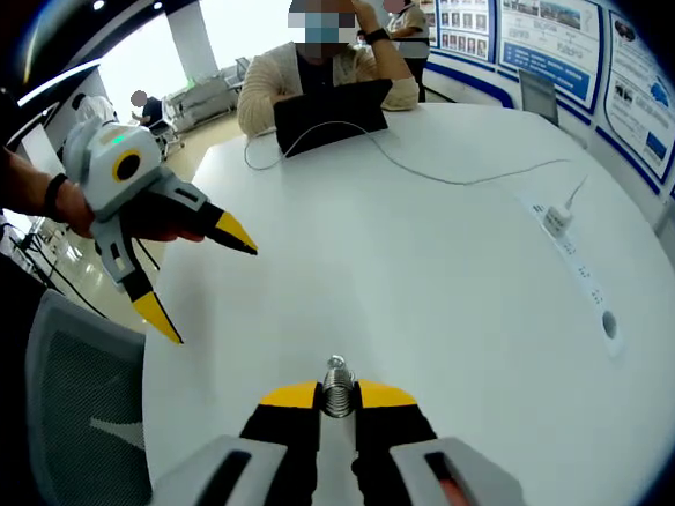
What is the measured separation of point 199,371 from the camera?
0.657 feet

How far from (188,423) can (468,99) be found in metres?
3.270

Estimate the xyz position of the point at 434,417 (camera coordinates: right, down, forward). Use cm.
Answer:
(8.0, 13.4, 15.5)

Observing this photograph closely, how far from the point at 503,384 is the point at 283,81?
2.600 ft

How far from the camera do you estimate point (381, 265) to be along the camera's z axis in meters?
0.256

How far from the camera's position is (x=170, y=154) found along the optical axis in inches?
110.19

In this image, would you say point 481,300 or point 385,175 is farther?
point 385,175

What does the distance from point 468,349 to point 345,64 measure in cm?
74.3

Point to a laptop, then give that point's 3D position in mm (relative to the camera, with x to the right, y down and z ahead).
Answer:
(331, 114), at (-12, -260, 404)

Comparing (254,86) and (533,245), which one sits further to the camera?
(254,86)

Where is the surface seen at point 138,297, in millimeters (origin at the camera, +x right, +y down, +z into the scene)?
(-154, 31, 139)

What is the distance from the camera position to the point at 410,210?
0.994 ft

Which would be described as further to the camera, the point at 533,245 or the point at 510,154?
the point at 510,154

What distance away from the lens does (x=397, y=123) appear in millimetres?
488

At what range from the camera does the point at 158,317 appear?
14.2 cm

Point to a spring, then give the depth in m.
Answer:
(334, 381), 0.107 m

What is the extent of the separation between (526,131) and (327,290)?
0.710 m

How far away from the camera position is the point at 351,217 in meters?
0.307

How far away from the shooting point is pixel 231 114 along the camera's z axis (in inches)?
130.06
